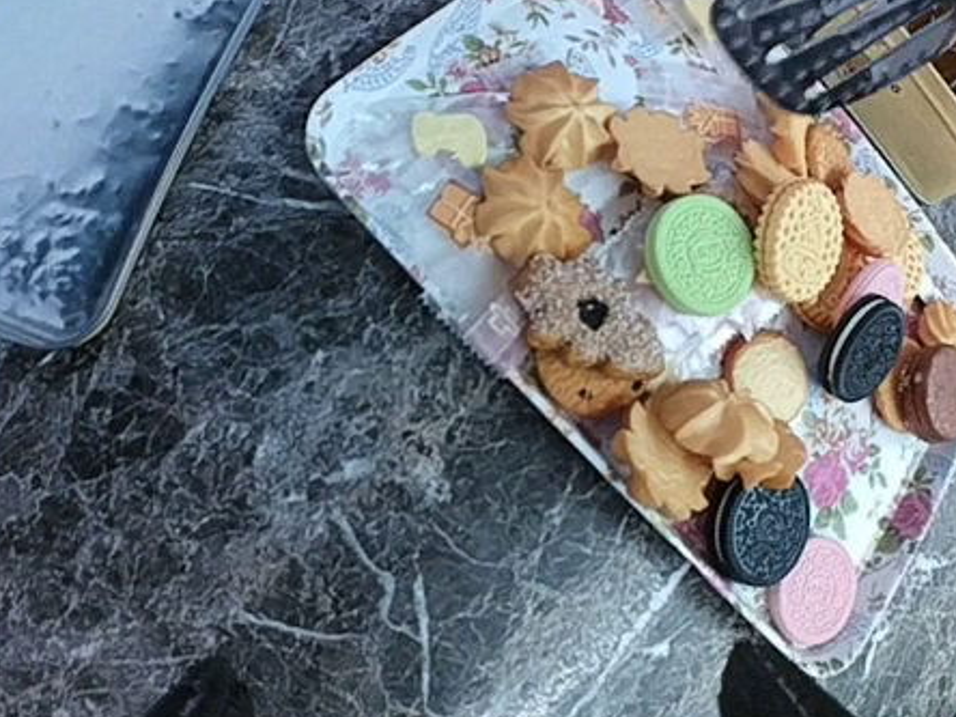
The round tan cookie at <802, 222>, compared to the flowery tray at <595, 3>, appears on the right side in the image.
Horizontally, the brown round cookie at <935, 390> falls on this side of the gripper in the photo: right
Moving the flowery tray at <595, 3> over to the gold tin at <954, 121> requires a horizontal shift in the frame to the right.
